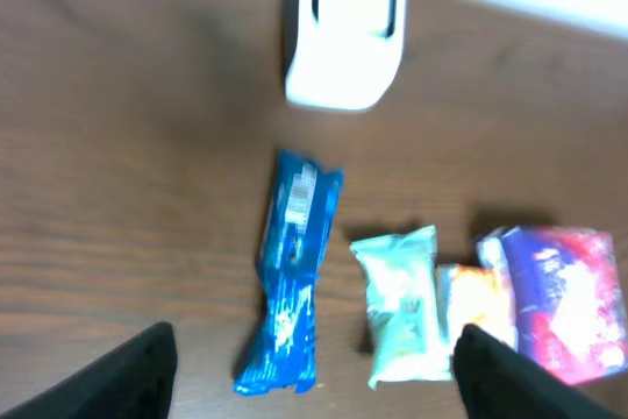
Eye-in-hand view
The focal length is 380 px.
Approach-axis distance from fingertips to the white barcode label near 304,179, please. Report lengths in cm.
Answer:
The white barcode label near 304,179 is 19.6 centimetres ahead.
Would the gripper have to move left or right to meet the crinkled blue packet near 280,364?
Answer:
Left, judging by the image.
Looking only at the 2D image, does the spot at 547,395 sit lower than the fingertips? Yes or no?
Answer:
Yes.
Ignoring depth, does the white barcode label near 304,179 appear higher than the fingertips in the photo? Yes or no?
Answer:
Yes.
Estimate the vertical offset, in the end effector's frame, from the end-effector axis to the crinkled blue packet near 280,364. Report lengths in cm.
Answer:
It's 12.8 centimetres down in the gripper's frame.
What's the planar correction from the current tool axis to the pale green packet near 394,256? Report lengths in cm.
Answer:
It's 6.2 centimetres right and 8.7 centimetres down in the gripper's frame.
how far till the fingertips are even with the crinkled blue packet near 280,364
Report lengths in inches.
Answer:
About 4.2 inches, forward only.
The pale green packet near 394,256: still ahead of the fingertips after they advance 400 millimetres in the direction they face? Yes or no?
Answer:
no
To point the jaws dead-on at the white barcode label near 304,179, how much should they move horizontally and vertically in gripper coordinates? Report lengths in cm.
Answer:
It's 0.7 centimetres left and 3.3 centimetres down.
